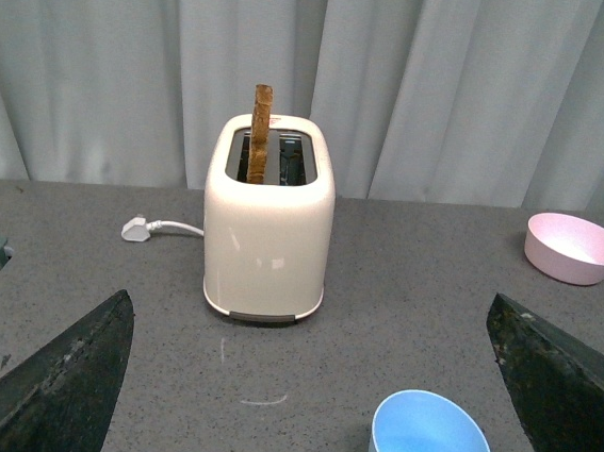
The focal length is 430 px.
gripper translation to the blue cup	right by 11.1 centimetres / down by 23.9 centimetres / forward by 12.4 centimetres
